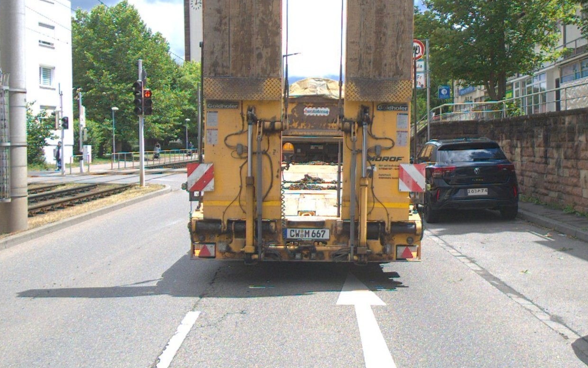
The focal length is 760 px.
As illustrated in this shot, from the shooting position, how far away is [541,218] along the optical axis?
45.2 ft

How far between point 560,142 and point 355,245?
323 inches

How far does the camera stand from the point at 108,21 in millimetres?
64804

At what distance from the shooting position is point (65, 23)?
177 ft

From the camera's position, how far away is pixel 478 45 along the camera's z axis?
77.5 ft

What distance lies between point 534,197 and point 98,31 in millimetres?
56196

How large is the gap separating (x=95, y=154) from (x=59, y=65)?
7.12 m

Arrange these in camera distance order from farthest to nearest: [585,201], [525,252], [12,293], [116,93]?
1. [116,93]
2. [585,201]
3. [525,252]
4. [12,293]

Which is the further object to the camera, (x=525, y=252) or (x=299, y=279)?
(x=525, y=252)

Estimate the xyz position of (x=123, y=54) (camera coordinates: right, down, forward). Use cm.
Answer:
(-1440, -1040, 6479)

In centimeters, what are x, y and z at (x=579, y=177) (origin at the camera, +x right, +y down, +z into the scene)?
(527, -11, 1392)

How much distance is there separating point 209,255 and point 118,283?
1016 mm

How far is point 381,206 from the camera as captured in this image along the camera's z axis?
8.25 m

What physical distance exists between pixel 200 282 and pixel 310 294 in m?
1.34

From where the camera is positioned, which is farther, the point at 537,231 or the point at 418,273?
the point at 537,231

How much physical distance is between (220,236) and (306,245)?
958 mm

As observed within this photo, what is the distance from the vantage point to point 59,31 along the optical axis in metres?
53.2

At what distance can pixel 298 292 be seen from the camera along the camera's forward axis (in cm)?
796

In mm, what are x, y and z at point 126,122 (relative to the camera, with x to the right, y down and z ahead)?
(-14787, -5187, 67883)

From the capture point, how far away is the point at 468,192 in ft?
46.8

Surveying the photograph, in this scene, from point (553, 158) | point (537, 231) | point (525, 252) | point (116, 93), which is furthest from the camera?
point (116, 93)

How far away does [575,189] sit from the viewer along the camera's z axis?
14105 mm

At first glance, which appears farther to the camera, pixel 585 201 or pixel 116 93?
pixel 116 93
